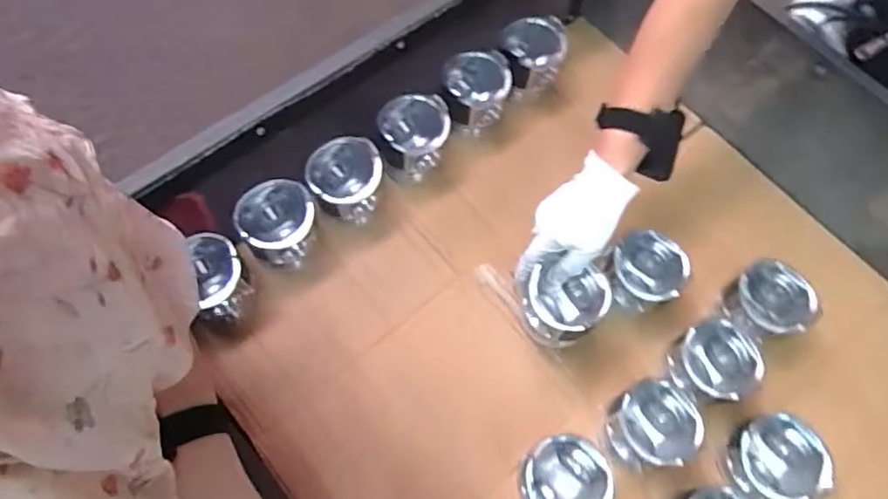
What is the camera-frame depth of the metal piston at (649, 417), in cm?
63.9
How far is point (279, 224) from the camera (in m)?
0.663
